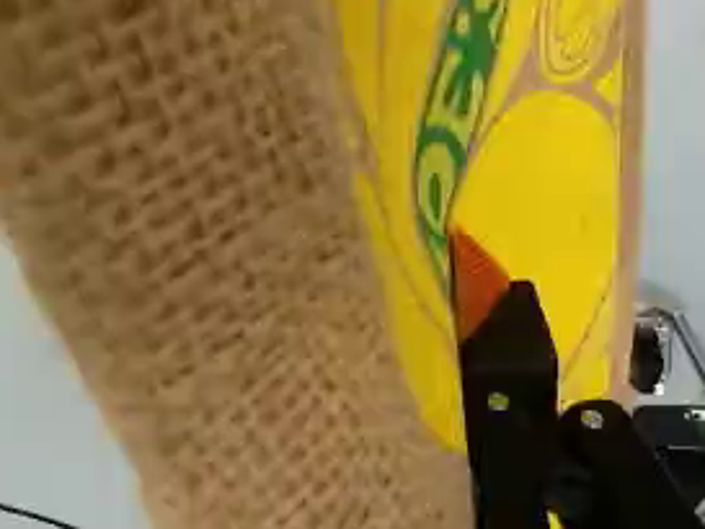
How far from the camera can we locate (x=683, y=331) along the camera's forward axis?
2.919 ft

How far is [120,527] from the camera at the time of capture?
148.2 cm

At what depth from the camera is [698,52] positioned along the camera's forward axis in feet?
2.65

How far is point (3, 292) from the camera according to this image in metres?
1.27

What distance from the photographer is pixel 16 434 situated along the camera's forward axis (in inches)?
56.23

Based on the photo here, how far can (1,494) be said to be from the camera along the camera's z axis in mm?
1511

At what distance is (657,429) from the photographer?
732 mm
